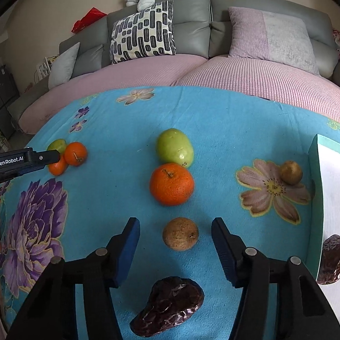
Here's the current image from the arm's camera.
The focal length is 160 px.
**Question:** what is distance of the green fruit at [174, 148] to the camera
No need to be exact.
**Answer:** Approximately 15cm.

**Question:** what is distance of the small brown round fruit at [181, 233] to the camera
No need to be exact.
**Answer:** Approximately 11cm.

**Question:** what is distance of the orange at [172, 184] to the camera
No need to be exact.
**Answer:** Approximately 13cm.

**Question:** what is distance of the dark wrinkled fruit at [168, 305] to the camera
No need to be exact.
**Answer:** Approximately 6cm.

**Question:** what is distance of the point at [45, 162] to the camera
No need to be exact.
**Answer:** Approximately 17cm.

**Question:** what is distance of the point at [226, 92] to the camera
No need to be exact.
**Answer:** Approximately 27cm.

